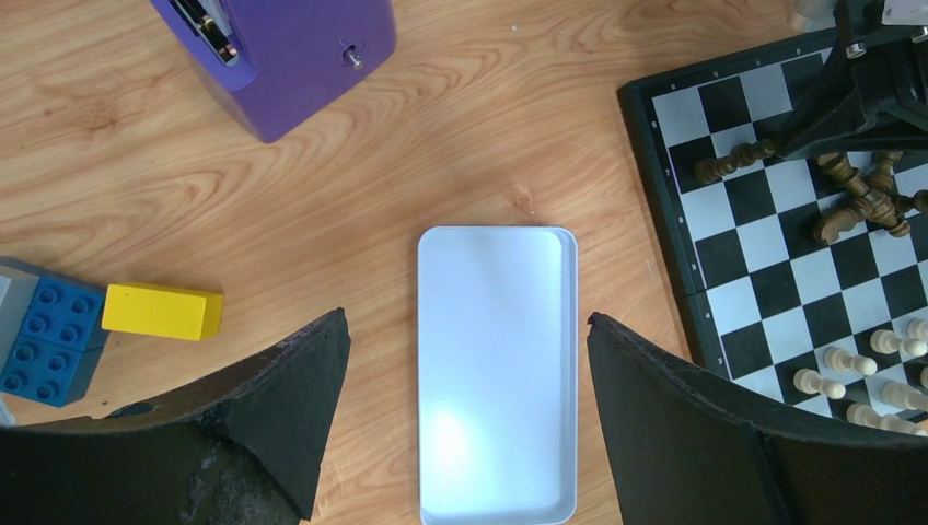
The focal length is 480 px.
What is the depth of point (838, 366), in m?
0.311
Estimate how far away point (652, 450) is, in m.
0.098
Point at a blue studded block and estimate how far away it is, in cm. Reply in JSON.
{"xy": [47, 335], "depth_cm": 25.1}
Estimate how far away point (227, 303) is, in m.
0.282
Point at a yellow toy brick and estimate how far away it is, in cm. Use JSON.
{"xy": [161, 311], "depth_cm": 25.2}
